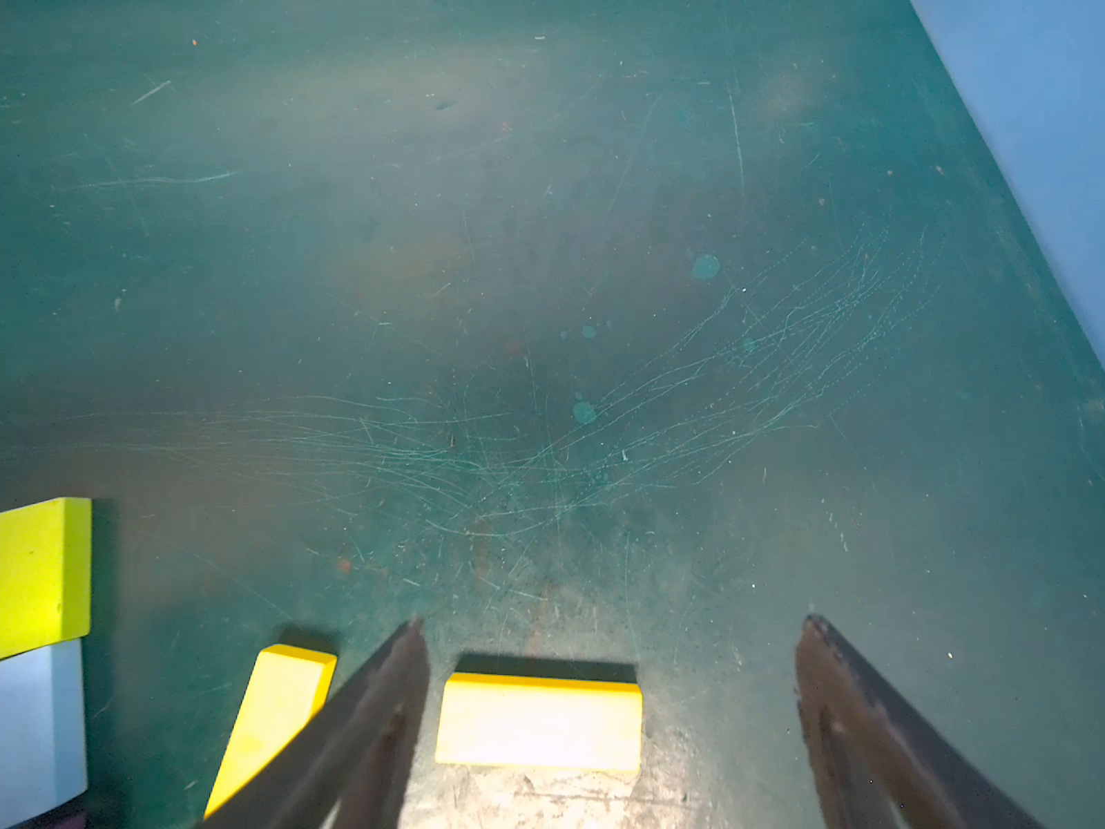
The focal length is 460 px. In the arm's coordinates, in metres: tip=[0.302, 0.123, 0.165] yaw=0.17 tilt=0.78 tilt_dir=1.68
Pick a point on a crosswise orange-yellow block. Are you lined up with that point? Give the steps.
Crosswise orange-yellow block: pixel (537, 724)
Where the gripper would land if it went straight down: (584, 600)
Gap right in the image ≈ -0.021 m
Gap up in the image ≈ -0.048 m
Image right, in the arm's axes = (cos(yaw), sin(yaw)) = (cos(0.17), sin(0.17)) = (0.986, 0.169)
Image up, in the arm's axes = (-sin(yaw), cos(yaw)) = (-0.169, 0.986)
Move = gap right × image right + gap up × image up = -0.021 × (0.986, 0.169) + (-0.048) × (-0.169, 0.986) = (-0.013, -0.051) m
New position = tip + move = (0.302, 0.123) + (-0.013, -0.051) = (0.289, 0.072) m
Length of the move = √((-0.013)² + (-0.051)²) = 0.053 m
Lined up (within 0.02 m)? 0.053 ≥ 0.02, so no
